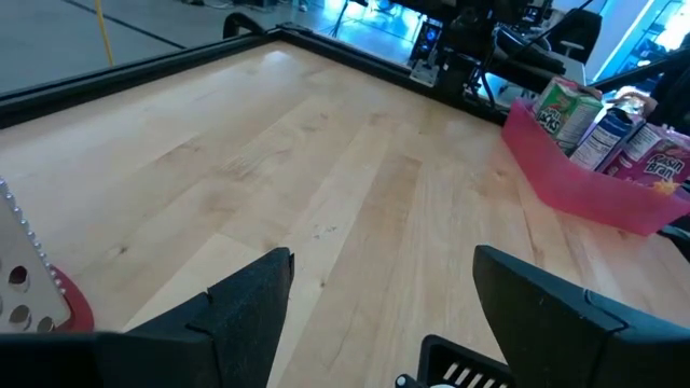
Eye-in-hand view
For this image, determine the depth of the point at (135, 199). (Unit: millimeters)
267 mm or so.

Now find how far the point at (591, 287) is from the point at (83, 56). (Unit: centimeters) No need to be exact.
Approximately 302 cm.

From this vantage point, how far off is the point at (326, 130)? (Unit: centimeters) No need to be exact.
The camera is 45 cm from the point at (326, 130).

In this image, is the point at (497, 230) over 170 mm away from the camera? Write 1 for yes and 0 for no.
1

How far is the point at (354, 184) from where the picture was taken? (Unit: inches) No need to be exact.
About 14 in from the camera.

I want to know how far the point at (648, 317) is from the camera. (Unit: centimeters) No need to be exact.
Maybe 6 cm.

